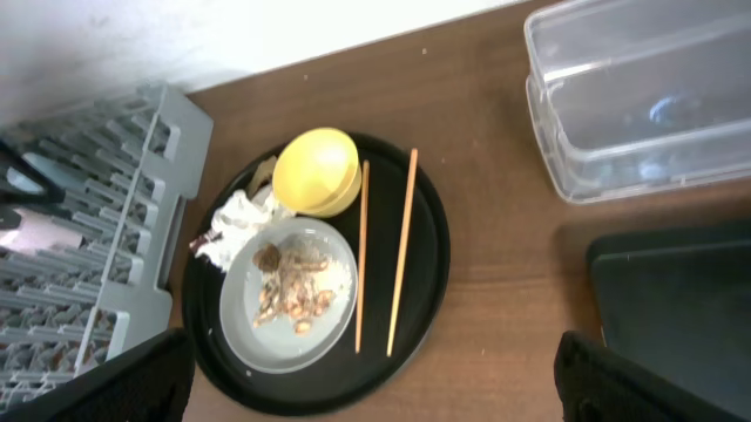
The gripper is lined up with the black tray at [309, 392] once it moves three inches to the left and eleven inches down.
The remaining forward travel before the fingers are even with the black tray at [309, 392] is nine inches.
